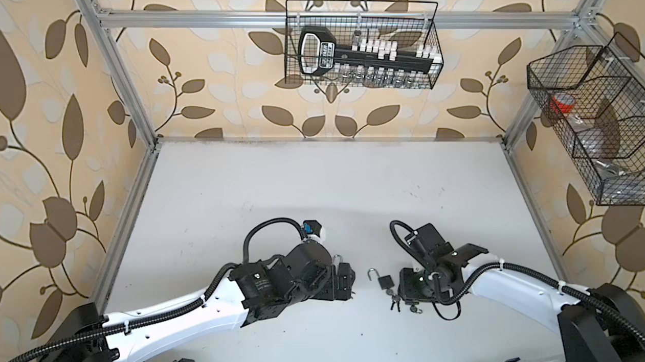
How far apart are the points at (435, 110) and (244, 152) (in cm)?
62.0
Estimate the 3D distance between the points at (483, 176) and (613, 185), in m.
0.49
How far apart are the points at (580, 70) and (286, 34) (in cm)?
70.1
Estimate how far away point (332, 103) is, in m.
1.15
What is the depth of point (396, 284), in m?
0.91
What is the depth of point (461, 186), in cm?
111.6
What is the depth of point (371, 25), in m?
0.93
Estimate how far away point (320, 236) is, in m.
0.73
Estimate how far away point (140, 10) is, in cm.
93.7
